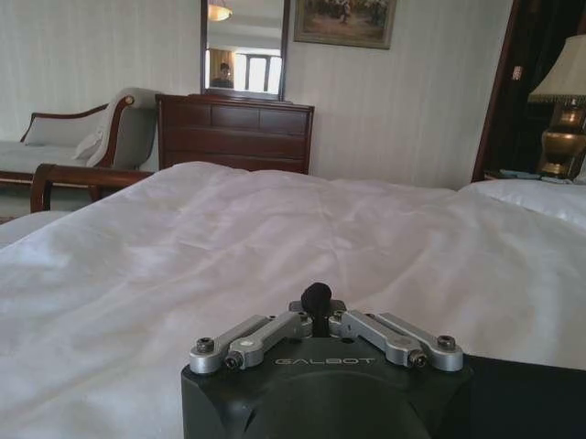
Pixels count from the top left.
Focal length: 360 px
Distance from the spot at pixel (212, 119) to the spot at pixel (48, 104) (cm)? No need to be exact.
154 cm
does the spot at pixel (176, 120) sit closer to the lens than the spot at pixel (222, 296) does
no
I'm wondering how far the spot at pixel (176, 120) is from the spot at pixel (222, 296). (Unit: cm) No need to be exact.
252 cm
